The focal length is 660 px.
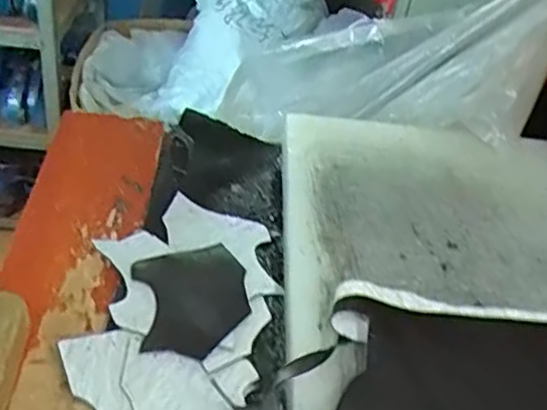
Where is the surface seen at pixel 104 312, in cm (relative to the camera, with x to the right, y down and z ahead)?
(-13.4, 8.6, 52.7)

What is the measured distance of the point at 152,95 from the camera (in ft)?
5.275

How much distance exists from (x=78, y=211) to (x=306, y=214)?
210 millimetres

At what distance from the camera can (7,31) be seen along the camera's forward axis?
1.208 m

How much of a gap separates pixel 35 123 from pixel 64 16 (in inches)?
15.91

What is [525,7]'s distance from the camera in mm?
729

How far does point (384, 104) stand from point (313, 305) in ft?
1.253

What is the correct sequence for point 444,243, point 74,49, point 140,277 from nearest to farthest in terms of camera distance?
point 140,277 → point 444,243 → point 74,49

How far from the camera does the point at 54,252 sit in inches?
21.66

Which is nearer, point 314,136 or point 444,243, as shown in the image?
point 444,243

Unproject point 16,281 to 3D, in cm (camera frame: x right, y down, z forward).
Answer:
(-19.7, 5.8, 50.6)

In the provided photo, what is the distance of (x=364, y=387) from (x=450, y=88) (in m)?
0.412

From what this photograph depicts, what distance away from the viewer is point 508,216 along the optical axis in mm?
660

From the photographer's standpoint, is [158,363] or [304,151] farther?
[304,151]

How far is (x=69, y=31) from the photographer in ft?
5.053

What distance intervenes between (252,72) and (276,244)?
1.456 feet

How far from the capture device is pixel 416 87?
0.810 metres

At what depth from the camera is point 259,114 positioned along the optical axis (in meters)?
1.044

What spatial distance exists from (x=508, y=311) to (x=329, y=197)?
0.193 m

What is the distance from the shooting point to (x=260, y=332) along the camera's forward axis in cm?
55.7

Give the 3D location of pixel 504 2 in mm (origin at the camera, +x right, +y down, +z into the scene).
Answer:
(254, -224, 731)

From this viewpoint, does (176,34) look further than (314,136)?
Yes

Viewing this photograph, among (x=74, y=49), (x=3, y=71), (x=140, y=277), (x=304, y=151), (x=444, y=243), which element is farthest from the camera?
(x=74, y=49)
